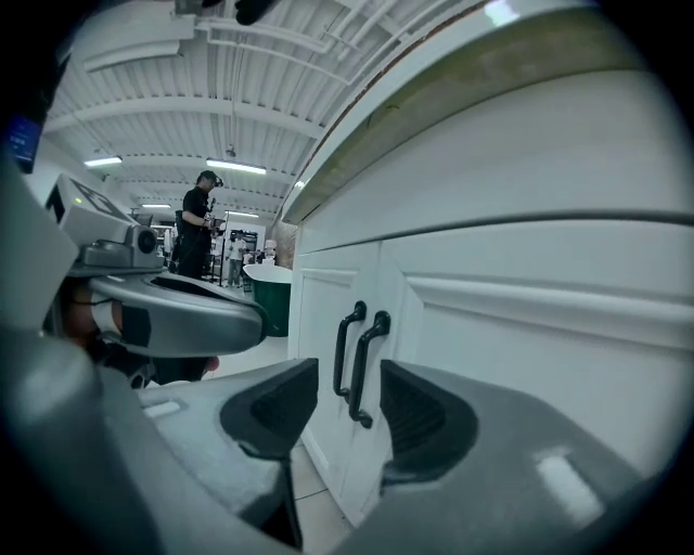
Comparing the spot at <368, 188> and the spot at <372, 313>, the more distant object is the spot at <368, 188>.
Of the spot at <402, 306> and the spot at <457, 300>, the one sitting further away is the spot at <402, 306>.
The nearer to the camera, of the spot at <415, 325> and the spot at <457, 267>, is the spot at <457, 267>.
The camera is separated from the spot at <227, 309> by 71 millimeters.
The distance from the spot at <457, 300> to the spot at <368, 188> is 150 millimeters.
